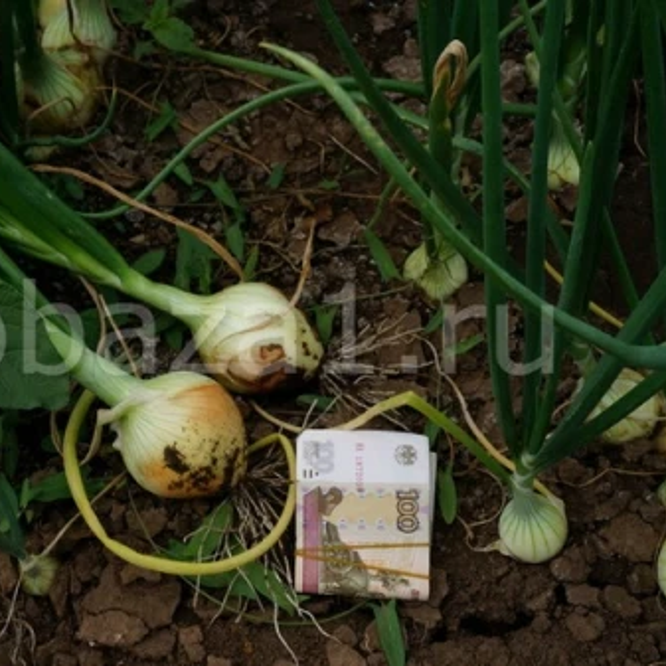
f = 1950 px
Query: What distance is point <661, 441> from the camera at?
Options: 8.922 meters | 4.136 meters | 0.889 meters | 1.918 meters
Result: 0.889 meters
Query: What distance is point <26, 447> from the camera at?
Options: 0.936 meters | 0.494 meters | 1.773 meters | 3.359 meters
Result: 0.936 meters
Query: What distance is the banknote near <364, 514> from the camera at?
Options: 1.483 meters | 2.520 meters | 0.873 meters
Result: 0.873 meters
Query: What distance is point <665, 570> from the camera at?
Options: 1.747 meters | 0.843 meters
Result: 0.843 meters
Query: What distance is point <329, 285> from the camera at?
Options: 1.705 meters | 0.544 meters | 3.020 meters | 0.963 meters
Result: 0.963 meters
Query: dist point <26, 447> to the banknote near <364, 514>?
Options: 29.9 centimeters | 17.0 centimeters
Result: 17.0 centimeters
